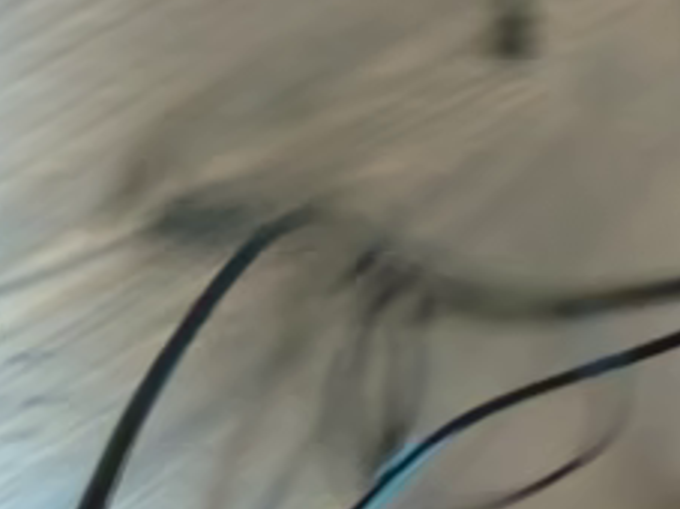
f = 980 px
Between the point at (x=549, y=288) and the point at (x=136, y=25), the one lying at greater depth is the point at (x=549, y=288).
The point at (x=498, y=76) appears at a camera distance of 43 centimetres.
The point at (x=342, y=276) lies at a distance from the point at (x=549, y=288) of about 14 centimetres.
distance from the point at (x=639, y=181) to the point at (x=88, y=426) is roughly 33 centimetres
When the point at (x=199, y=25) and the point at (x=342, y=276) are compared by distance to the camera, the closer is the point at (x=199, y=25).
